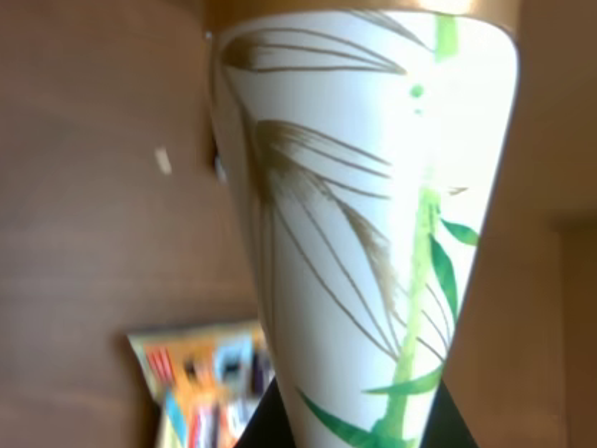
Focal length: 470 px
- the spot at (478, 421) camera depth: 0.67 metres.
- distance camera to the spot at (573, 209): 0.82 metres.
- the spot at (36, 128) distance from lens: 0.39 metres.
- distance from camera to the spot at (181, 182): 0.45 metres.
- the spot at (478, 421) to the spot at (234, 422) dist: 0.44 metres.
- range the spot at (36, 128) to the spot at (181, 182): 0.12 metres.
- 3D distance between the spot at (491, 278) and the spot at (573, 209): 0.24 metres.
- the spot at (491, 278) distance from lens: 0.75 metres.
